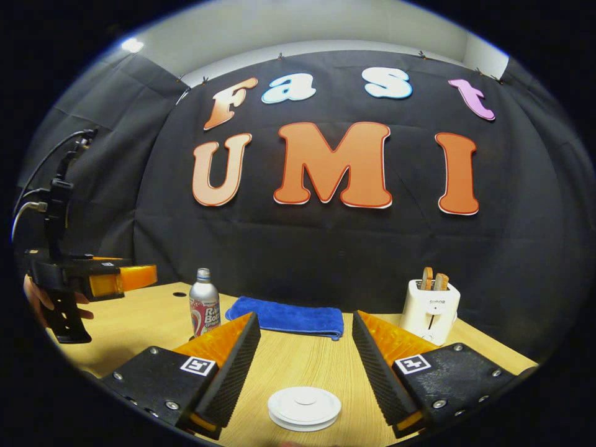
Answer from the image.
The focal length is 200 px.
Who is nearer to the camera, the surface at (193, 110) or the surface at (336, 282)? The surface at (336, 282).
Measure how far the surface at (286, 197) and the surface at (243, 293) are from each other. ~0.425 meters.
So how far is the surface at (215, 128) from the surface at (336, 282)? ~0.865 meters.
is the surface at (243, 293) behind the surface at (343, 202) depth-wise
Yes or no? Yes.
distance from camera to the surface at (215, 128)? ~0.741 meters.
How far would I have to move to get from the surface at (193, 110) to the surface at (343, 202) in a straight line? ~0.968 meters.
